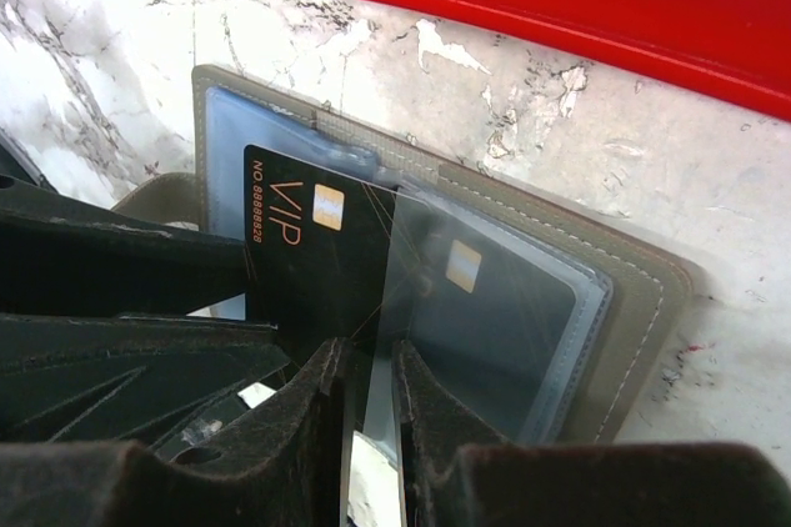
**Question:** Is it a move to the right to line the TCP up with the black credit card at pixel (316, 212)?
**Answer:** No

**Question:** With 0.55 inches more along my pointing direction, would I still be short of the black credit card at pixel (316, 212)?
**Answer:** Yes

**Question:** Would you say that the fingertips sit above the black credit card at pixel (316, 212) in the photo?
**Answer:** No

